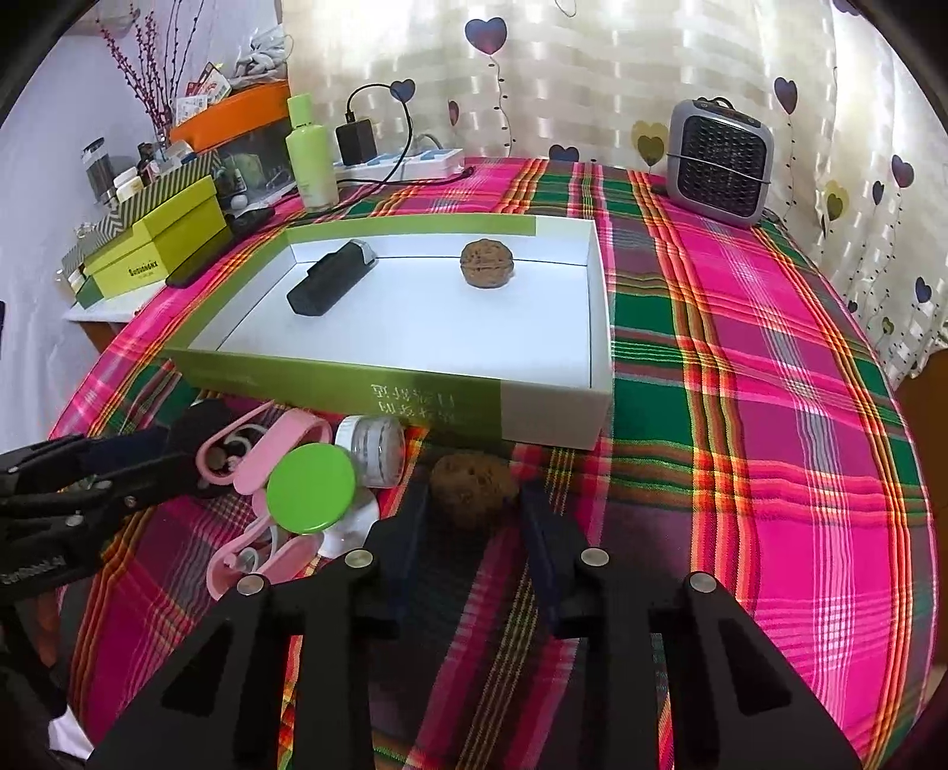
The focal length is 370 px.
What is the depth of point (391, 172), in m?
0.379
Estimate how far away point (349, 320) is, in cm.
20.9
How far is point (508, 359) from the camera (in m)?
0.175
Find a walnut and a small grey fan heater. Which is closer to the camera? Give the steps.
Walnut: pixel (485, 260), depth ≈ 20.1 cm
Small grey fan heater: pixel (718, 151), depth ≈ 23.8 cm
Depths: 20.1 < 23.8
Closer: walnut
